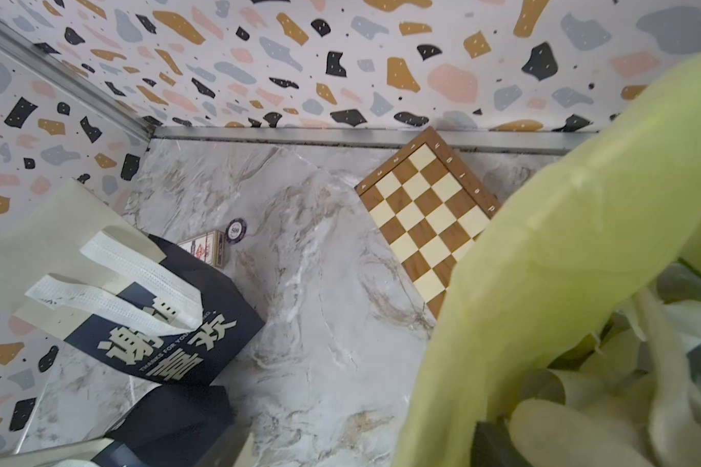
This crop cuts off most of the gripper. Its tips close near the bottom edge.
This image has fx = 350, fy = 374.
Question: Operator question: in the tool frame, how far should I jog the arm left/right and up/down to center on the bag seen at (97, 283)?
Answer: 25.0 centimeters to the left, 8.5 centimeters down

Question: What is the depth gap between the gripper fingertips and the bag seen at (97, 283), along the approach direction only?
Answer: 20.9 centimeters

